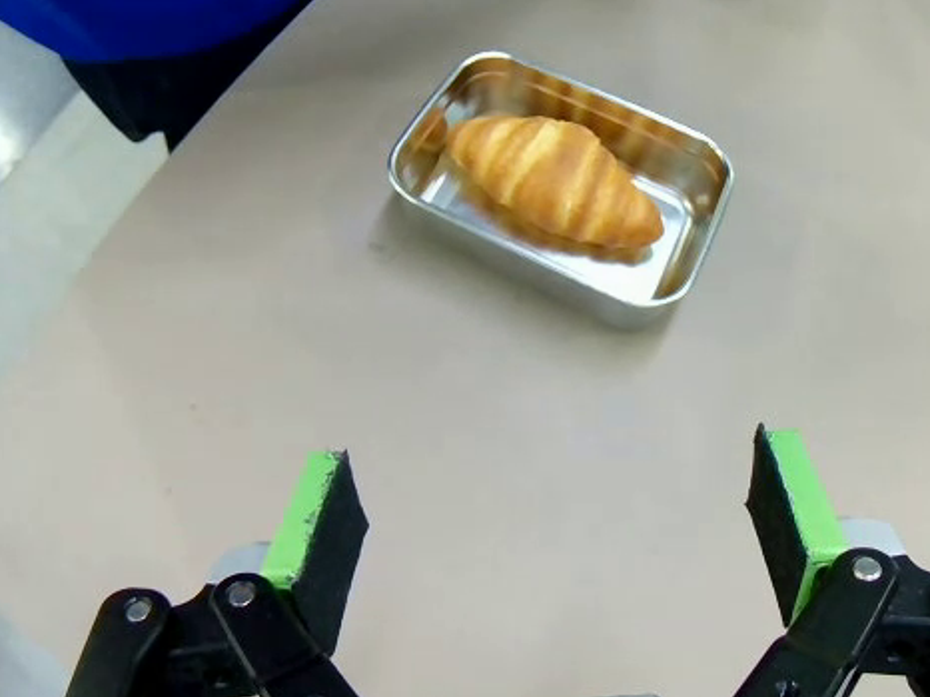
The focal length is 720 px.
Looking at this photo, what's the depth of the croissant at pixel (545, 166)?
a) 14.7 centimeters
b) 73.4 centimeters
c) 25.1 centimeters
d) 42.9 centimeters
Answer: d) 42.9 centimeters
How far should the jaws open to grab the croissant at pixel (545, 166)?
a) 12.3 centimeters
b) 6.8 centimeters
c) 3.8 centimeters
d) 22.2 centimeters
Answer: b) 6.8 centimeters
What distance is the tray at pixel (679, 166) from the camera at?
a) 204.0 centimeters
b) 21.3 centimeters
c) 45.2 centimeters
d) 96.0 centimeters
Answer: c) 45.2 centimeters
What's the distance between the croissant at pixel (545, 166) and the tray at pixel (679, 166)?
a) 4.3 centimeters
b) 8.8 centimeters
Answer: b) 8.8 centimeters
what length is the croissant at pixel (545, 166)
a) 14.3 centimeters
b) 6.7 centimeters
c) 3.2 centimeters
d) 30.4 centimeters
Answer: a) 14.3 centimeters
